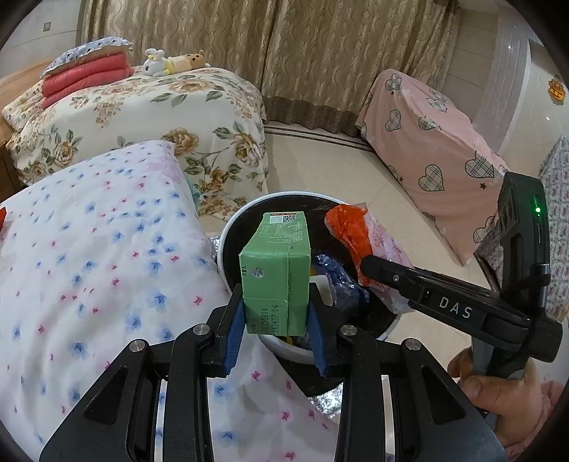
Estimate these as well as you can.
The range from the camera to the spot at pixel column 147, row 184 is 0.21 meters.
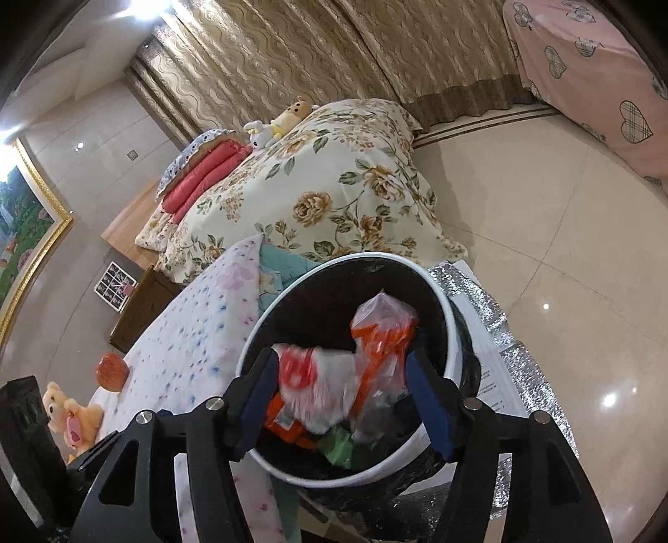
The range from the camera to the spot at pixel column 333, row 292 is 0.27 meters.
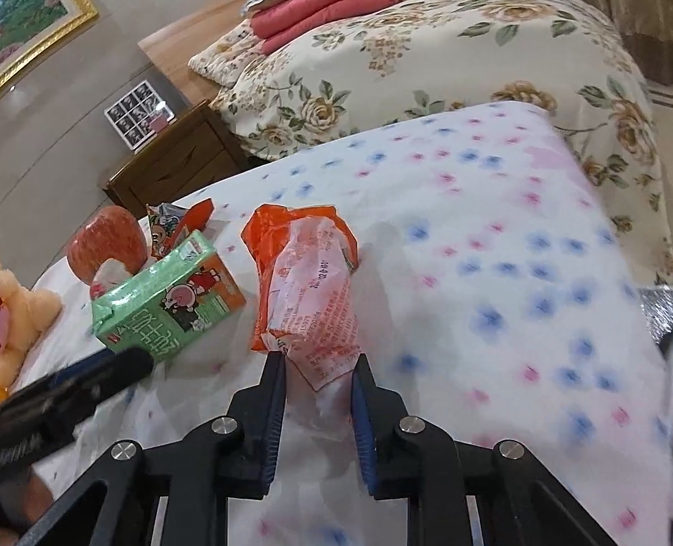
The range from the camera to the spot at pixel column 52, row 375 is 0.16 meters.
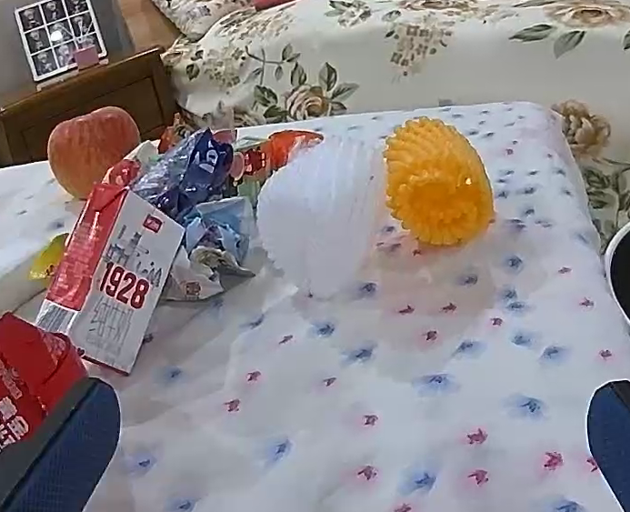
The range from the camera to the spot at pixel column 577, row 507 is 0.16 meters.
